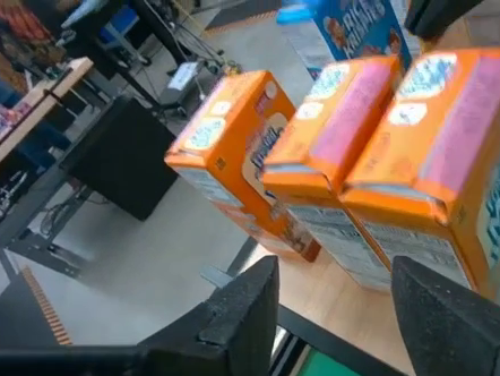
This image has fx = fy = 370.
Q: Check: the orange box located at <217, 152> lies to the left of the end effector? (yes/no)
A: Yes.
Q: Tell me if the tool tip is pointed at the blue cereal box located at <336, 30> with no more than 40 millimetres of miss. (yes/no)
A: No.
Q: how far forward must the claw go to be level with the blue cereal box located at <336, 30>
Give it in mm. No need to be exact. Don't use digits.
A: One hundred eighty millimetres.
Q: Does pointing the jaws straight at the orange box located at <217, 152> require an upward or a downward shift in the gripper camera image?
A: Up.
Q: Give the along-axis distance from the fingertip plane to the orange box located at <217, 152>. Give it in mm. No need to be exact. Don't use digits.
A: Ninety-nine millimetres.
